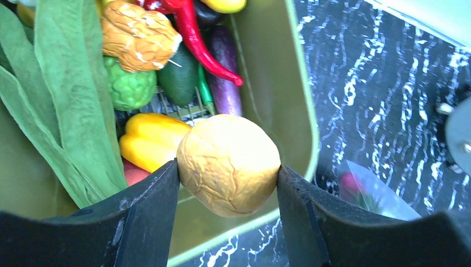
(1) between the red toy chilli @ 193,36 and the wrinkled yellow toy fruit @ 228,155 which is further from camera
Answer in JSON.
Solution: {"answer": "red toy chilli"}
(2) Is the wrinkled yellow toy fruit @ 228,155's width under 2.4 cm? Answer in JSON.
Solution: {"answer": false}
